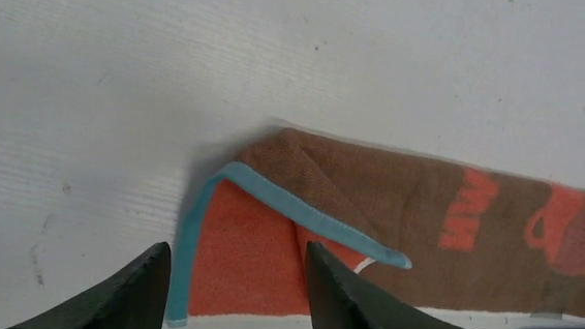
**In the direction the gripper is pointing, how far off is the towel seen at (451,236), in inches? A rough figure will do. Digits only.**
4

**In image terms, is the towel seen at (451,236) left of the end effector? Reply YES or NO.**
NO.

